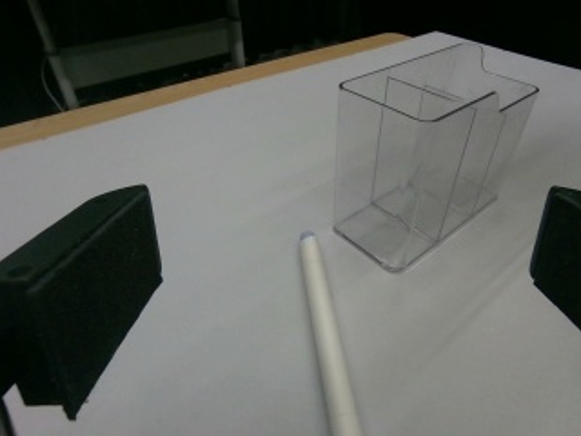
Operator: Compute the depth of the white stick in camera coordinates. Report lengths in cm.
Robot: 19.6
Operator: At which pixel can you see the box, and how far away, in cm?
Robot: (429,153), 19.0 cm
